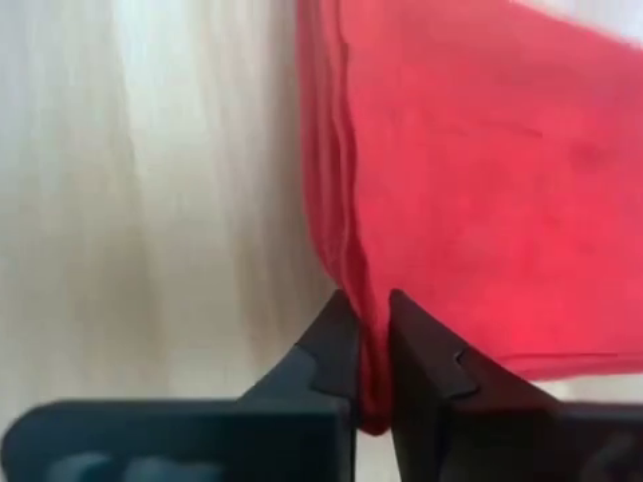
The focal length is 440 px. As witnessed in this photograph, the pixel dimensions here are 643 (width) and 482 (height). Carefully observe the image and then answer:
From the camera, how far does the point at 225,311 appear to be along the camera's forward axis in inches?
4.47

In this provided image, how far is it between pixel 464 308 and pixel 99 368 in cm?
10.3

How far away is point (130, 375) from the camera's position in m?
0.107

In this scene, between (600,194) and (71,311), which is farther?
(600,194)

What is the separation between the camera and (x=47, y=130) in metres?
0.095

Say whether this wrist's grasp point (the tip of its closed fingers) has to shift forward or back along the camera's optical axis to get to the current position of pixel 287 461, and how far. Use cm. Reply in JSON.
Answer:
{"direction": "back", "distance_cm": 7.5}

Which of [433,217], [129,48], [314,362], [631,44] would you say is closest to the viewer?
[314,362]

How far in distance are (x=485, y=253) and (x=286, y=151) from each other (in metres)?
0.070

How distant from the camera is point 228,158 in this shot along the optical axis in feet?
0.360

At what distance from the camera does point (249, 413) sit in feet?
0.111

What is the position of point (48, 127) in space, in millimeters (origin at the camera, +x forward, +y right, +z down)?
(95, -61, -25)

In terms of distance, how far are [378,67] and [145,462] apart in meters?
0.110

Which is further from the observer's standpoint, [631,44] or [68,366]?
[631,44]

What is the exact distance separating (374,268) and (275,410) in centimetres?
8.5

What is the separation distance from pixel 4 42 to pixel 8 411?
0.269ft

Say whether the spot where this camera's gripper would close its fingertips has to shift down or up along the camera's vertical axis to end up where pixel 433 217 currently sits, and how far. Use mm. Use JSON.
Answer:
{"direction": "up", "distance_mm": 25}

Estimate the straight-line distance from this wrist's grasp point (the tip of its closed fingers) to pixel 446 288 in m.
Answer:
0.036

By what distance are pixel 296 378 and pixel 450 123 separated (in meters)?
0.096

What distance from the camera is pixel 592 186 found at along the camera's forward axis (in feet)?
0.491

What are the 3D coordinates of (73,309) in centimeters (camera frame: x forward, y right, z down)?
(10.1, -5.8, 1.6)

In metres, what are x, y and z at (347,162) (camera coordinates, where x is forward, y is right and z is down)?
(0.113, 0.007, -0.021)

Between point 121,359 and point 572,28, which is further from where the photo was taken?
point 572,28

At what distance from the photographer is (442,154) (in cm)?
12.9

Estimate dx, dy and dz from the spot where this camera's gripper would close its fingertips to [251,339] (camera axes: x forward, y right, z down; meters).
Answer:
(0.007, -0.028, 0.008)

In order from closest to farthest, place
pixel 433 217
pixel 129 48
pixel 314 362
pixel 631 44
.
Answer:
pixel 314 362
pixel 129 48
pixel 433 217
pixel 631 44

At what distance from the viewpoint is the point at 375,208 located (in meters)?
0.118

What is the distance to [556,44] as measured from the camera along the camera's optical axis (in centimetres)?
13.8
